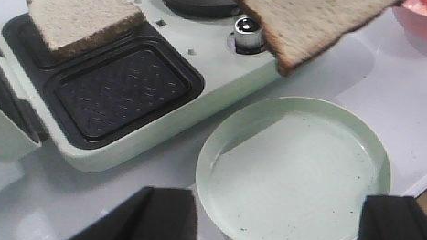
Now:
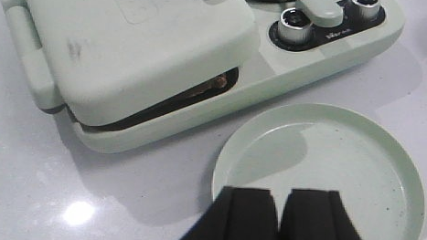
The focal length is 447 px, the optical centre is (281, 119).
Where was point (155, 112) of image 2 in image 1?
[133, 126]
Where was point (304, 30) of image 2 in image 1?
[257, 34]
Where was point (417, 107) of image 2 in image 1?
[374, 87]
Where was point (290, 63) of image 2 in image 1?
[249, 65]
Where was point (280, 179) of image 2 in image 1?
[258, 169]
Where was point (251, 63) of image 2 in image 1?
[215, 71]
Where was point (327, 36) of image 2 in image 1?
hidden
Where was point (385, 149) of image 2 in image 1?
[349, 127]
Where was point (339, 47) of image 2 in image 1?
hidden
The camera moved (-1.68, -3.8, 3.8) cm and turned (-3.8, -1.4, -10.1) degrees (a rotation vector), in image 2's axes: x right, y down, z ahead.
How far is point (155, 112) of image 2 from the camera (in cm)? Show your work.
In image 1: (133, 126)
Lens distortion: small
With the camera's turn undone = (133, 126) rotated by (3.8, 1.4, 10.1) degrees = (148, 72)
Disparity in y = 72 - 112 = -40 px
Pixels from centre = 72 - 119 = -47 px
Depth = (focal length × move down - pixels from centre × move ahead) / disparity = (447 × (-3.8) - (-47) × 3.8) / (-40) = (-1698.6 - (-178.6)) / (-40) = -1520 / (-40) = 38.0 cm
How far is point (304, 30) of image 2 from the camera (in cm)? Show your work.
In image 1: (257, 34)
Lens distortion: small
With the camera's turn undone = (257, 34) rotated by (3.8, 1.4, 10.1) degrees = (286, 1)
Disparity in y = 1 - 30 = -29 px
Pixels from centre = 1 - 119 = -118 px
Depth = (focal length × move down - pixels from centre × move ahead) / disparity = (447 × (-3.8) - (-118) × 3.8) / (-29) = (-1698.6 - (-448.4)) / (-29) = -1250.2 / (-29) = 43.1 cm
